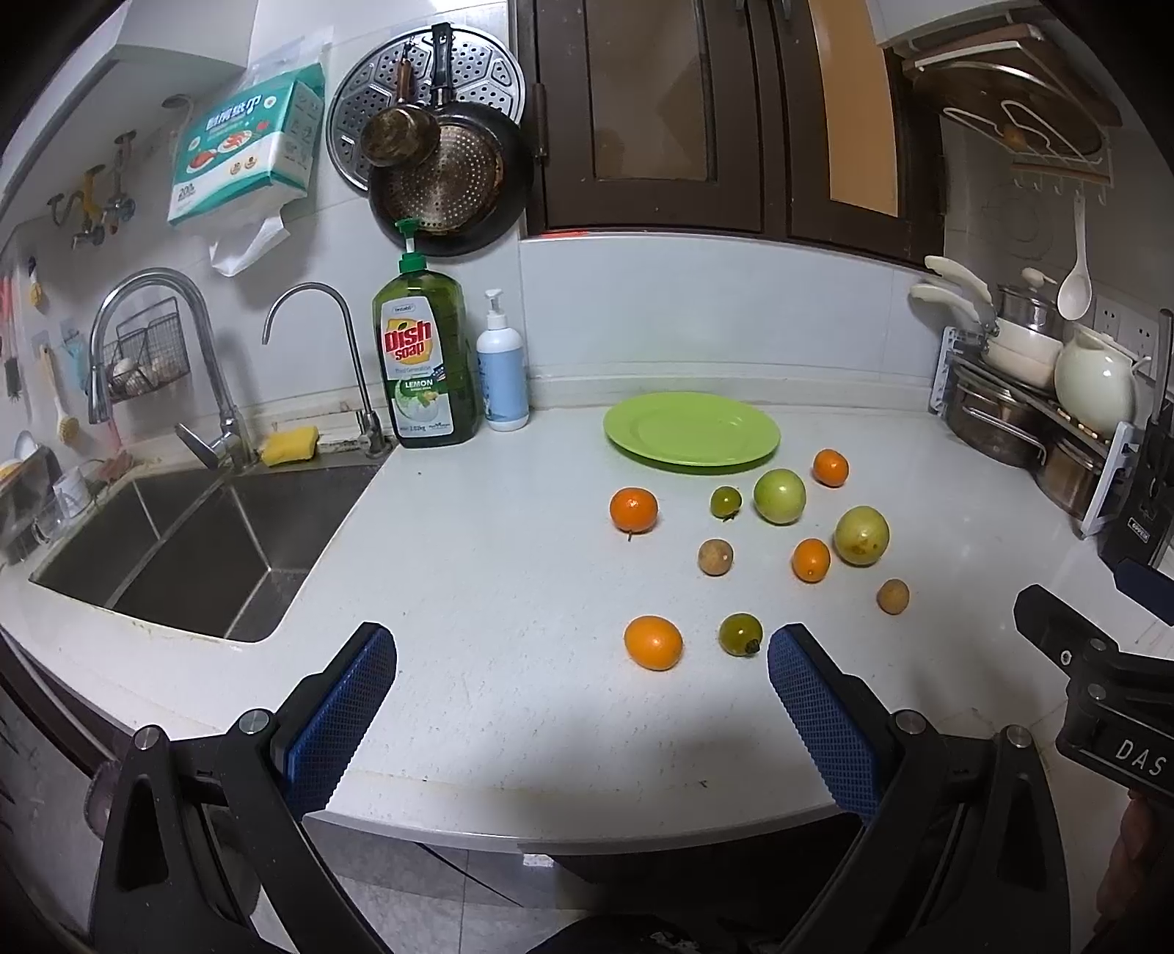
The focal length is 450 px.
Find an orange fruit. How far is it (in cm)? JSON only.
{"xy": [654, 643], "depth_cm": 26.1}
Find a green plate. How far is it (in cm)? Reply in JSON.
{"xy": [687, 428], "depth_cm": 56.7}
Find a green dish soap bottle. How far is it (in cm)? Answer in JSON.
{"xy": [417, 310], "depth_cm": 46.9}
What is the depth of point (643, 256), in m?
0.555
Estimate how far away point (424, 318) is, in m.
0.475
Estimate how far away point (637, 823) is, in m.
0.186
